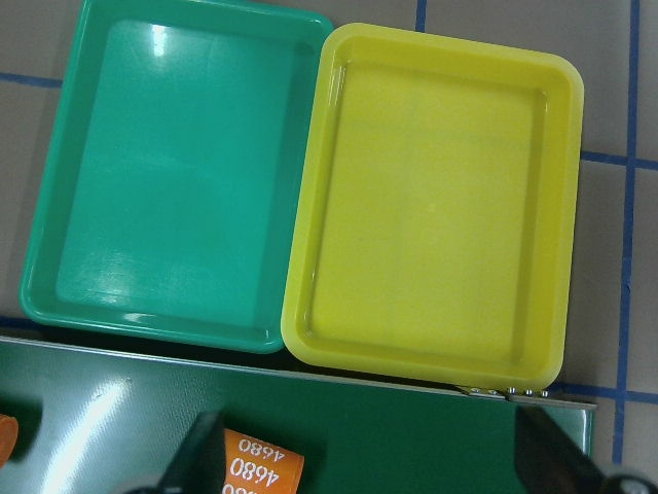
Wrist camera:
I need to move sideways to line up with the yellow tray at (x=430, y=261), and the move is 0.085m right.
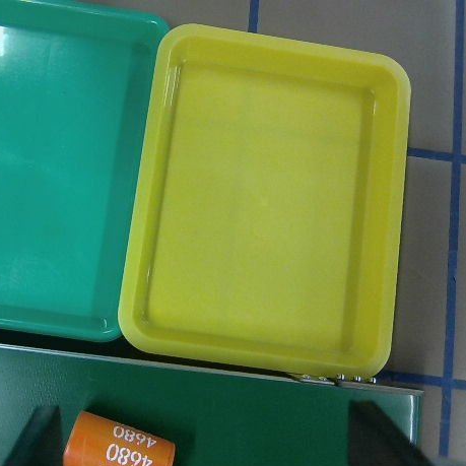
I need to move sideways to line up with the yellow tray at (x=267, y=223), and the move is 0.091m right.
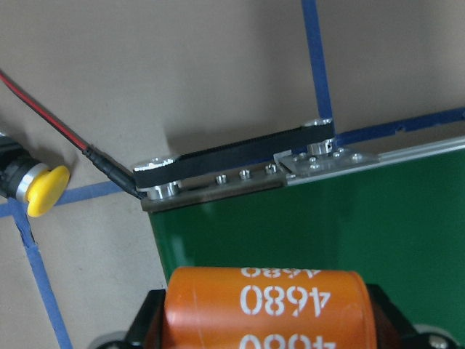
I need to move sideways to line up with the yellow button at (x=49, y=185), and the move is 0.133m left.
